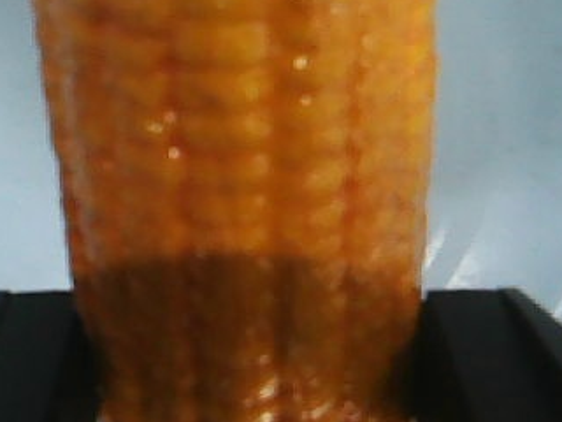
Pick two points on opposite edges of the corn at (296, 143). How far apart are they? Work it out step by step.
Actual size ≈ 4.4 cm
Edge pixels: (55, 147), (432, 141)
Size in pixels = √((432 - 55)² + (147 - 141)²) = 377 px
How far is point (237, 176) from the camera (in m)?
0.088
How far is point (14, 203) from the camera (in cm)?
16.6
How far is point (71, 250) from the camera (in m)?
0.104
